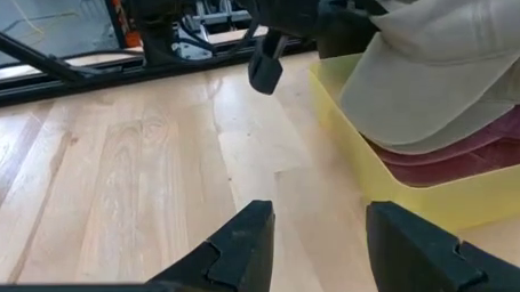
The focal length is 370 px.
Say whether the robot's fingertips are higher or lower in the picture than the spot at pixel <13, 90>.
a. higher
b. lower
b

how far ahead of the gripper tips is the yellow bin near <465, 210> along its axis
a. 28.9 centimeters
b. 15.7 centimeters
b

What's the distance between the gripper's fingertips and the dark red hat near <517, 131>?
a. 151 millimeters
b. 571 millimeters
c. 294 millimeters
c

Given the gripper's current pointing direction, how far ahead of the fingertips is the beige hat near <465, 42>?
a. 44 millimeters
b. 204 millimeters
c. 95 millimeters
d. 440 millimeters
b

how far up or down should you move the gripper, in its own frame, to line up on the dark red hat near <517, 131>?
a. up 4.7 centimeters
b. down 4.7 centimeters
b

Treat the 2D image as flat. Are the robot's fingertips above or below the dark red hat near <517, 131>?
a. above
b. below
b

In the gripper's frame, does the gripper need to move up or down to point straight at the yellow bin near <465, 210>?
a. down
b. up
a

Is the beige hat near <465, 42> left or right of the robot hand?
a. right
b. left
a

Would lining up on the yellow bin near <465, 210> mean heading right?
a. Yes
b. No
a

